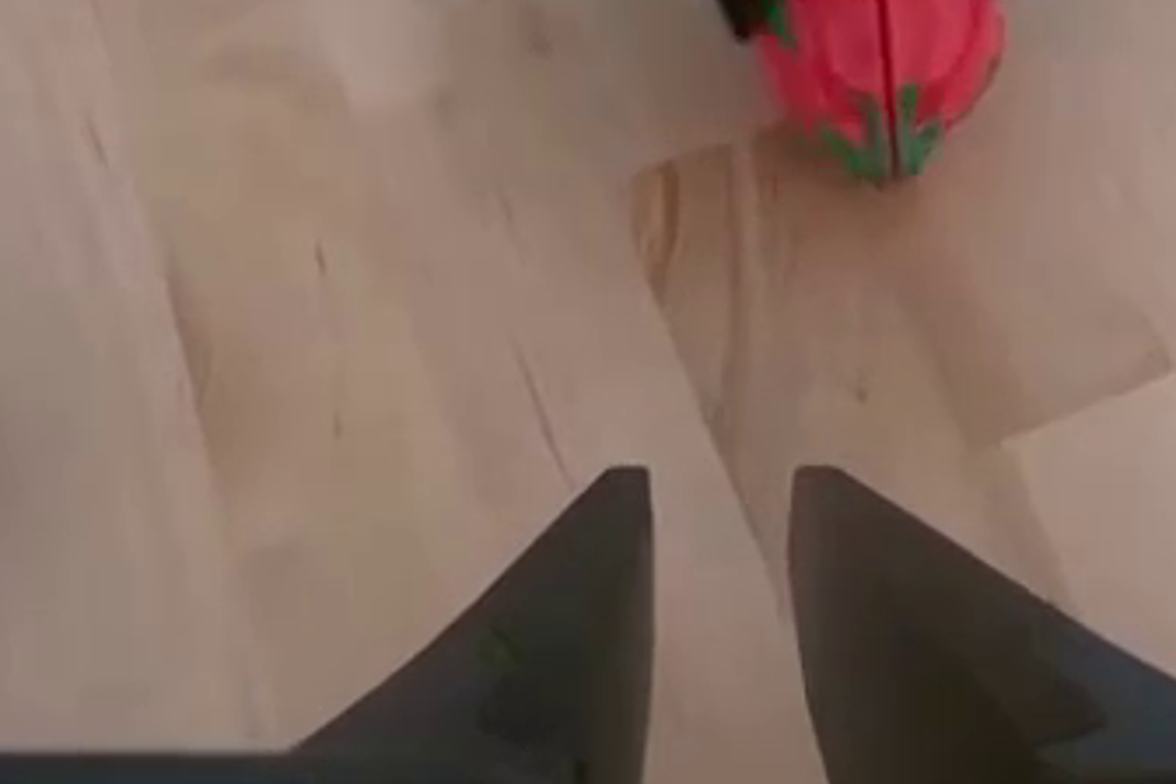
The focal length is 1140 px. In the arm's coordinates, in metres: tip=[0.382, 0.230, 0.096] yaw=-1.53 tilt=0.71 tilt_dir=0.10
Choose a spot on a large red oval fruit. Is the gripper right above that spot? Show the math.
Large red oval fruit: pixel (873, 1)
Spot straight below the gripper: (713, 610)
Offset right in the image ≈ 0.030 m
Offset up in the image ≈ 0.101 m
Image right, in the arm's axes = (cos(yaw), sin(yaw)) = (cos(-1.53), sin(-1.53)) = (0.041, -0.999)
Image up, in the arm's axes = (-sin(yaw), cos(yaw)) = (0.999, 0.041)
Move = offset right · image right + offset up · image up = 0.030 · (0.041, -0.999) + 0.101 · (0.999, 0.041) = (0.102, -0.026) m
New position = tip + move = (0.382, 0.230) + (0.102, -0.026) = (0.484, 0.204) m
Length of the move = √(0.102² + (-0.026)²) = 0.105 m
Lined up (within 0.02 m)? 0.105 ≥ 0.02, so no
